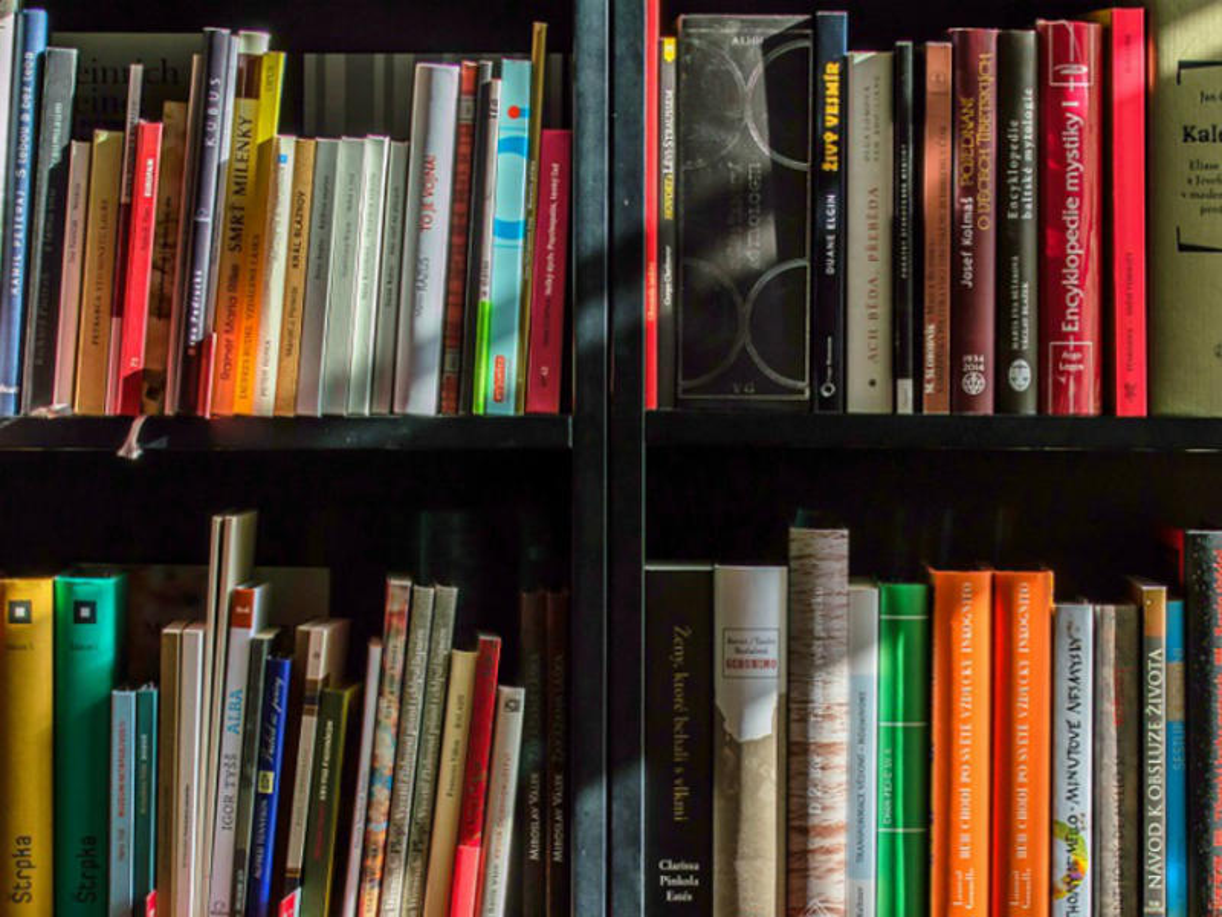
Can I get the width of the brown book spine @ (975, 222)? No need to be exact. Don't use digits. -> Two centimetres
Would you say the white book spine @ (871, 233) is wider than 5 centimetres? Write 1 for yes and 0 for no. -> 0
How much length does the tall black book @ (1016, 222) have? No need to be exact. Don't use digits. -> Twenty-one centimetres
